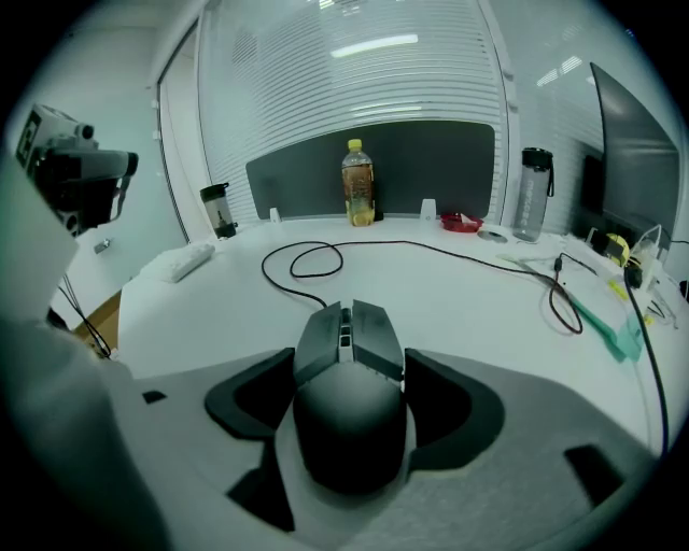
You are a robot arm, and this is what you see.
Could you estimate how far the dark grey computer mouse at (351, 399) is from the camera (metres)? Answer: Approximately 0.074 metres
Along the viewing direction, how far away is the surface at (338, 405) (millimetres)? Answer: Approximately 71 millimetres
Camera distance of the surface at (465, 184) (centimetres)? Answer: Approximately 32.1 centimetres
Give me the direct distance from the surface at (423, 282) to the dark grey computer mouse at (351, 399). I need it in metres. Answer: Approximately 0.154 metres
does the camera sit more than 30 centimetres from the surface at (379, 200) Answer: Yes
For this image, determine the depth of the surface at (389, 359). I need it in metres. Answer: Approximately 0.088 metres
